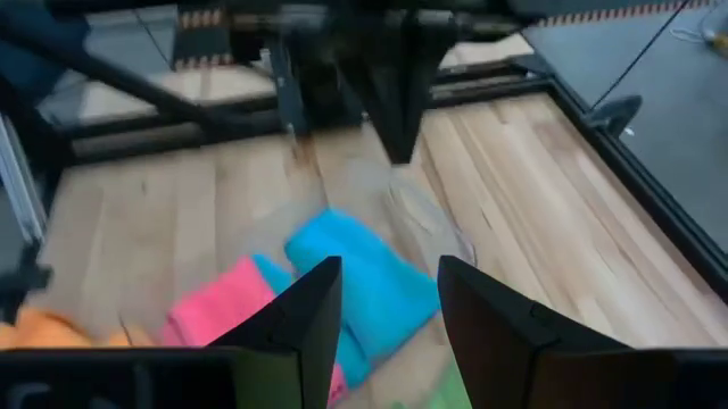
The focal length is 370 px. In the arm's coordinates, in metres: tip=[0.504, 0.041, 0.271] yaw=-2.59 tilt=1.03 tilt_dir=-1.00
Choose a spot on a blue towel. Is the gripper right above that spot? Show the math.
Blue towel: at (390, 302)
Going straight down, the gripper lands: below the picture
Error right in the picture: about 0.011 m
Error up in the picture: about 0.086 m
Picture right, in the arm's axes = (cos(yaw), sin(yaw)) = (cos(-2.59), sin(-2.59)) = (-0.852, -0.524)
Picture up, in the arm's axes = (-sin(yaw), cos(yaw)) = (0.524, -0.852)
Move = error right * picture right + error up * picture up = 0.011 * (-0.852, -0.524) + 0.086 * (0.524, -0.852) = (0.036, -0.079) m
New position = tip + move = (0.504, 0.041) + (0.036, -0.079) = (0.540, -0.038) m
Length of the move = sqrt(0.036^2 + (-0.079)^2) = 0.087 m
Lined up (within 0.02 m)? 0.087 >= 0.02, so no
